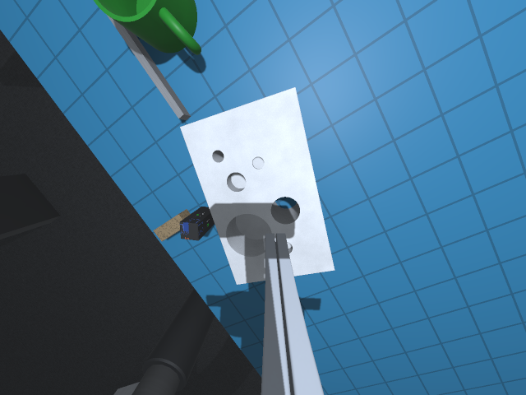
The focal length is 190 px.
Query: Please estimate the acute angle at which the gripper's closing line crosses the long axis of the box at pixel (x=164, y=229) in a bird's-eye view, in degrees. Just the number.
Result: 33
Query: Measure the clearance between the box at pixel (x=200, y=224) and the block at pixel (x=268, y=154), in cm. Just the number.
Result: 1.6
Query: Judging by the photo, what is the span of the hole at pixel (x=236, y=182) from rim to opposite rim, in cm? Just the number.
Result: 2.1
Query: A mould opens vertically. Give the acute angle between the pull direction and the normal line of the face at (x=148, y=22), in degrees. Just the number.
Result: 90
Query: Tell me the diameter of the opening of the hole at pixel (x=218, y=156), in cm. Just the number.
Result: 1.3
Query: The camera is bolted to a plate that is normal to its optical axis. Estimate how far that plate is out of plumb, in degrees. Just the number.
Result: 73
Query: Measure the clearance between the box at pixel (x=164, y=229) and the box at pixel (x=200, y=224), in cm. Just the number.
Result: 1.1
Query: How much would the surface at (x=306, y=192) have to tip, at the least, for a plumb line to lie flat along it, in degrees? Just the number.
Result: 90
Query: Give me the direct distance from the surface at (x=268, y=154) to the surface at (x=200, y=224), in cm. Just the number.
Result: 11.4
